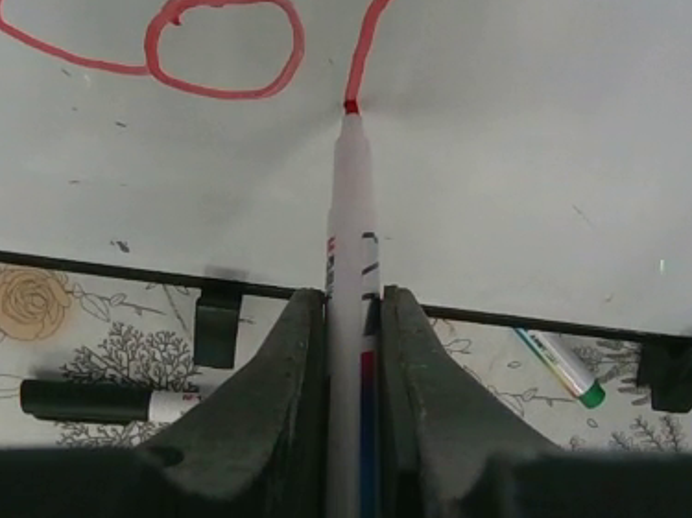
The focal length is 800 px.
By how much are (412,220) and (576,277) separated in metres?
0.054

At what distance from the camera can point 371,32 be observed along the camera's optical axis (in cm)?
16.5

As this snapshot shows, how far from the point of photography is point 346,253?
149 millimetres

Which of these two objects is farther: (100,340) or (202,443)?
(100,340)

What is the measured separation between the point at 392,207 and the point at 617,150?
0.059m

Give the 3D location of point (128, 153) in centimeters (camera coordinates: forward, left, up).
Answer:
(20.2, 5.5, 2.7)

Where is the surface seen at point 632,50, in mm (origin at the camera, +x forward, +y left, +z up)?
(164, -60, 44)

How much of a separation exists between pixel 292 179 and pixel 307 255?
33 mm

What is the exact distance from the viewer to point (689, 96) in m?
0.173

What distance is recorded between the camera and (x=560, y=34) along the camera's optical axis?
162 millimetres

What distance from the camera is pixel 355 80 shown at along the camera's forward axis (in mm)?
177

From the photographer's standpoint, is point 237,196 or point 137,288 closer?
point 237,196

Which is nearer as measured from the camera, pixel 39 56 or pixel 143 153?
pixel 39 56

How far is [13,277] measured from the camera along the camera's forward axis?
0.266 metres

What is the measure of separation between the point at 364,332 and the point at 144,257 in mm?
126

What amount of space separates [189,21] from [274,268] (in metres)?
0.090

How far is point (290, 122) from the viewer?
0.620 ft

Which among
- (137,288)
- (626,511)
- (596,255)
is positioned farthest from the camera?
(137,288)

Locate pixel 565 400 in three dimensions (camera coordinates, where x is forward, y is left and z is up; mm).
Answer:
(283, -77, -50)

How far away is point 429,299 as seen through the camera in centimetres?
24.7

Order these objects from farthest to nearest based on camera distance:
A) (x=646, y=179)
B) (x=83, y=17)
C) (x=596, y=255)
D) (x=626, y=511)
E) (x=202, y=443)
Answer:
(x=596, y=255) → (x=646, y=179) → (x=83, y=17) → (x=202, y=443) → (x=626, y=511)

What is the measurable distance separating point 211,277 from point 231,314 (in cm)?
1.3

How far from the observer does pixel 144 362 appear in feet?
0.893
